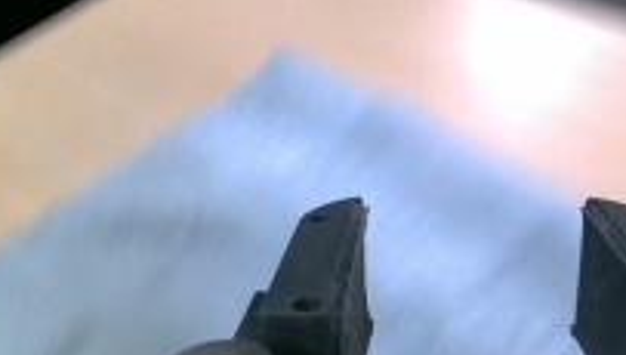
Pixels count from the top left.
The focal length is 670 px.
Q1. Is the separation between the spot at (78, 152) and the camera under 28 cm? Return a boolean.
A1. false

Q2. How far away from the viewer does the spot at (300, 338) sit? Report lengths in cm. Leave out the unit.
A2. 7.2

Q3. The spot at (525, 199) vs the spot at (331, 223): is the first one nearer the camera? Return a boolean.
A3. false

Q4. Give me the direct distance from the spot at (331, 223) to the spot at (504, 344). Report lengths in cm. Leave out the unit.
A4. 21.2

